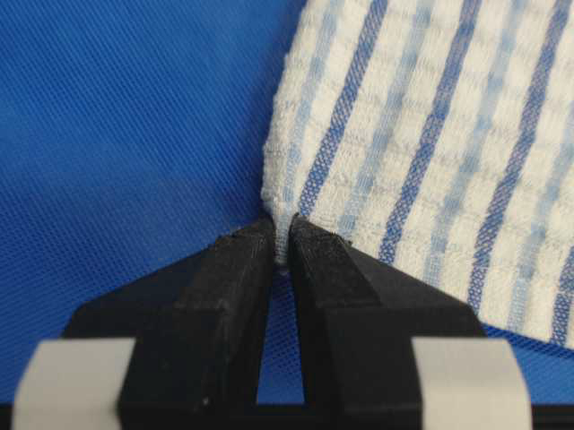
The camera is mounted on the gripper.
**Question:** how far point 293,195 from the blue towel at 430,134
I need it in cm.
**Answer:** 4.6 cm

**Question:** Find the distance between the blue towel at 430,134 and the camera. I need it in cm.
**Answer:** 17.3 cm

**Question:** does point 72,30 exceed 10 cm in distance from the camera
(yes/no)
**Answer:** yes

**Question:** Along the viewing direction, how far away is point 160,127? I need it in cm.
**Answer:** 16.0 cm

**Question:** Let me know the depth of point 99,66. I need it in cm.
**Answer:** 16.1 cm

